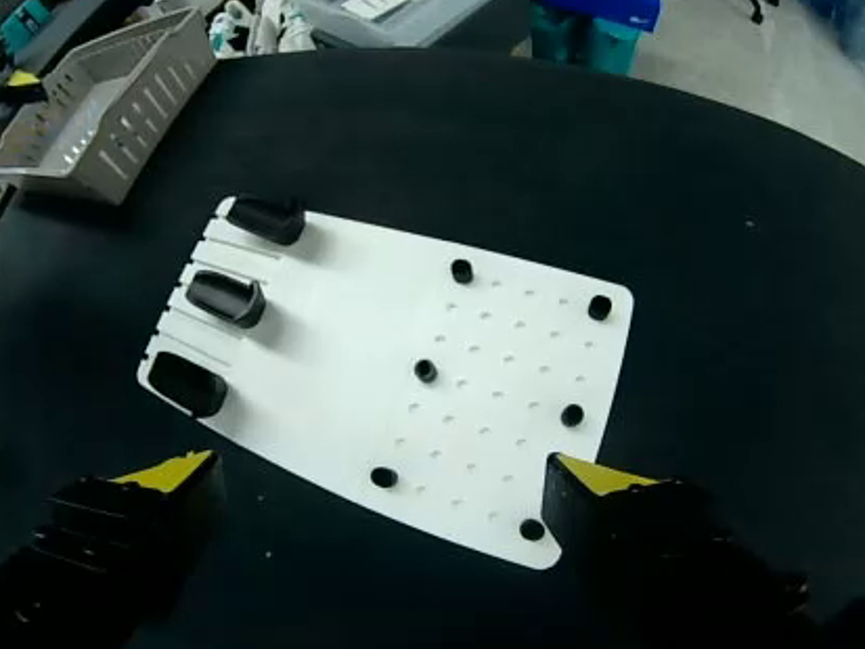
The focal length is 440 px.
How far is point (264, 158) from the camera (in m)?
0.348
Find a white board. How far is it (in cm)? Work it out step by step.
Pixel: (334, 319)
Edge pixels: (337, 496), (428, 237)
Span in pixels = √((428 − 337)² + (496 − 237)²) = 275 px
Real span ≈ 16.0 cm
Depth = focal length × real span / span in pixels = 440 × 16.0 / 275 = 25.6 cm
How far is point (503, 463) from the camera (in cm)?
20.6
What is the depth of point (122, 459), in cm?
27.3
